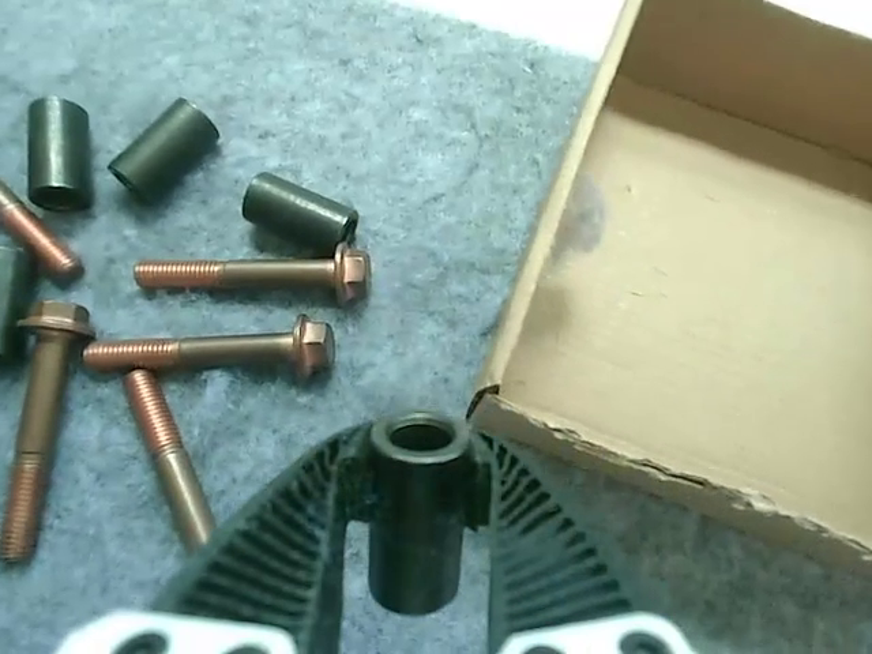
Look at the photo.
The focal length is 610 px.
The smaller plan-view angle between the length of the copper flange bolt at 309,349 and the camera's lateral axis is 2°.
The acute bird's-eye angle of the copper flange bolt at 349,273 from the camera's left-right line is 3°.
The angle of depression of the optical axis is 71°.
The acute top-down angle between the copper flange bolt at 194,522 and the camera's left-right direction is 62°.
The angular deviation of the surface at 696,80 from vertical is 2°.
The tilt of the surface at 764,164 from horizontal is 1°.
